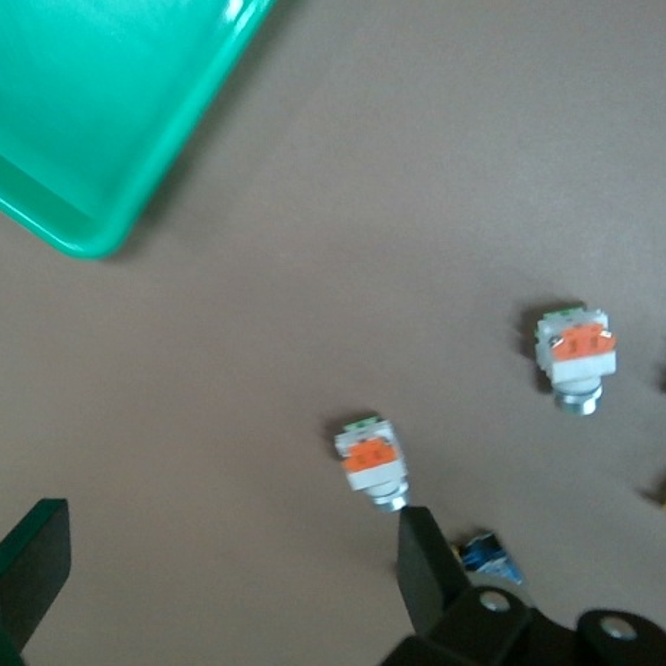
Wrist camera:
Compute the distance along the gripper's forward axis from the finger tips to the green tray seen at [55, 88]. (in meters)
About 0.180 meters along the axis.

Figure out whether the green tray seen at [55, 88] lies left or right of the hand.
Hmm, left.

